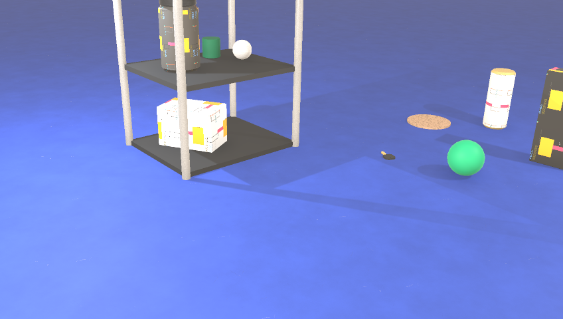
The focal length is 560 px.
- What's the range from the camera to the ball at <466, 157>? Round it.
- Approximately 101 cm
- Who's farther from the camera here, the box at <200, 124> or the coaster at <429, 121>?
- The coaster
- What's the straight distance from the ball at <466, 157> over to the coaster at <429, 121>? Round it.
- Approximately 33 cm
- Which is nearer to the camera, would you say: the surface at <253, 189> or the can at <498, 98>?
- The surface at <253, 189>
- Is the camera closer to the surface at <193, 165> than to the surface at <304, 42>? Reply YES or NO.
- YES
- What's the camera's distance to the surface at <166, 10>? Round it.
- Approximately 99 cm
